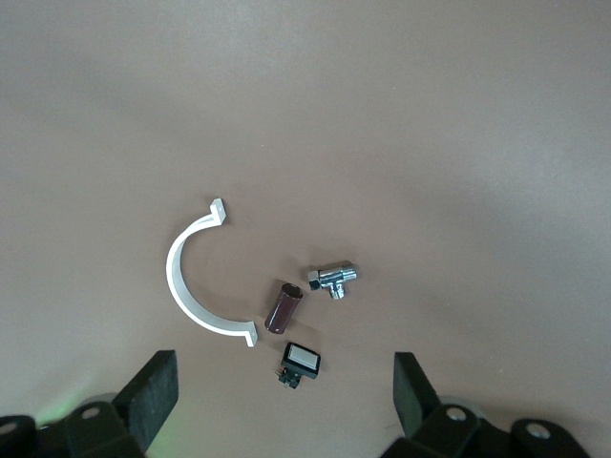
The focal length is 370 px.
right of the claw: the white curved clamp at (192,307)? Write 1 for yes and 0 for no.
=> 0
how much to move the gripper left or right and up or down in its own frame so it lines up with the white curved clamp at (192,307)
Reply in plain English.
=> It's 0.144 m left and 0.065 m down in the gripper's frame.
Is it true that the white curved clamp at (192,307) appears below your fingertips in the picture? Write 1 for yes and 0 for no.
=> 0.
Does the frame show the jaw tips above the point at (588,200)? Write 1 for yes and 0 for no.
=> 0.
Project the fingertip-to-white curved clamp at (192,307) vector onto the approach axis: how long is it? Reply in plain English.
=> 0.319 m ahead.
